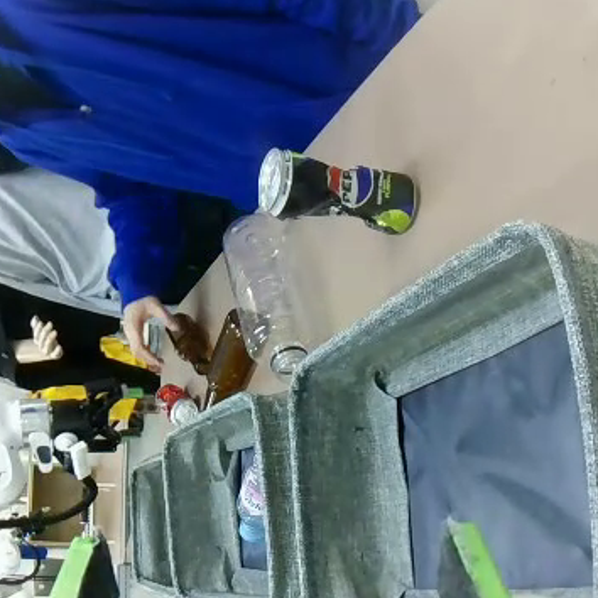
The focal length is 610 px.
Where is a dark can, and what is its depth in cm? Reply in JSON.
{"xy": [298, 184], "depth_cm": 46.8}
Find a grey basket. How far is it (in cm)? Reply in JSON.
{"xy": [531, 279], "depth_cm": 34.0}
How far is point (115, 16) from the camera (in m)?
0.575
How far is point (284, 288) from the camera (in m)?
0.765
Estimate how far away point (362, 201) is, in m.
0.493
